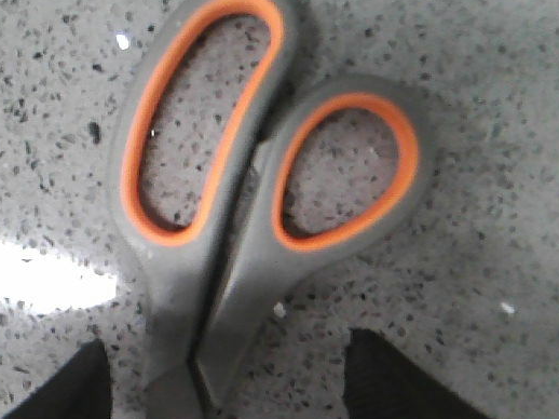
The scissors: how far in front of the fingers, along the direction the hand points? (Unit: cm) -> 2cm.
